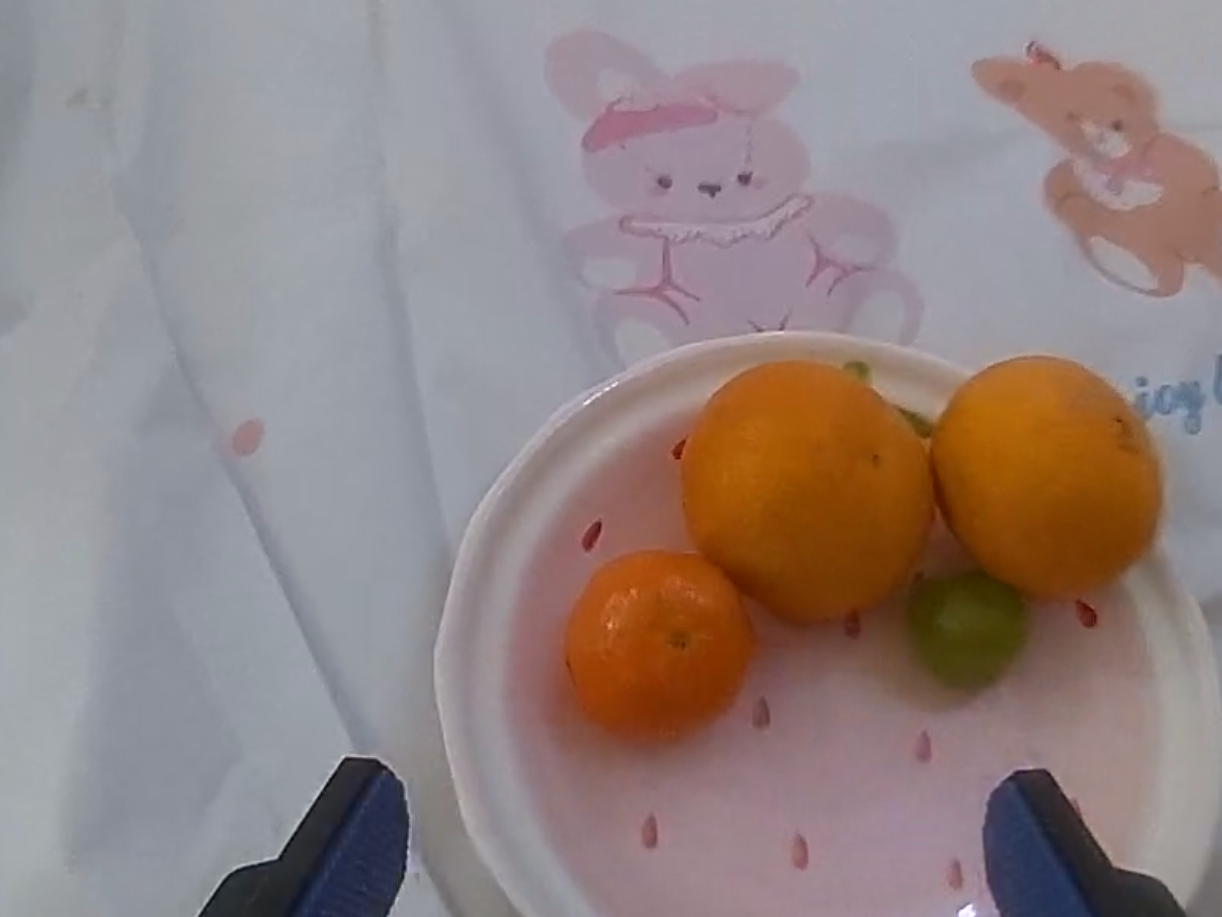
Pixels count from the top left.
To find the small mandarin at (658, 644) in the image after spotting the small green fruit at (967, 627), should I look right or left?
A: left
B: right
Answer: A
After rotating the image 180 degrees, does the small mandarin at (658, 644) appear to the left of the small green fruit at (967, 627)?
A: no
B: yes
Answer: A
